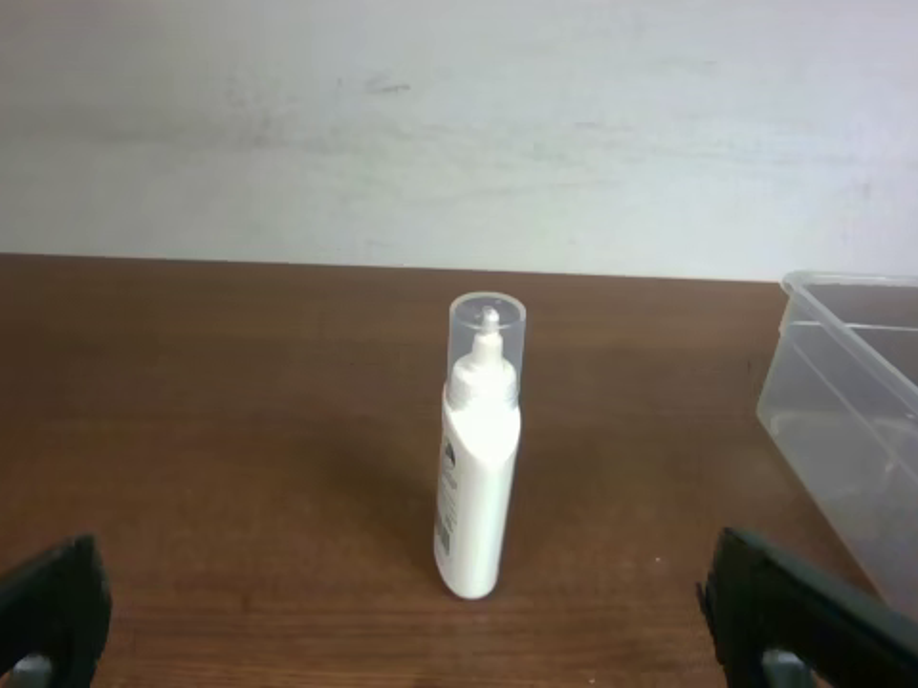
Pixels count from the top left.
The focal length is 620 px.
Prompt: Is the container at (894, 385) less than 700 mm from the gripper's fingertips? Return a boolean.
Response: True

Prompt: If the hand keeps moving straight where it points, how far until the fingertips are level with the bottle? Report lengths in millimetres.
Response: Approx. 138 mm.

Prompt: For alignment with the bottle, is a rightward move of the end effector required? Return a boolean.
Response: True

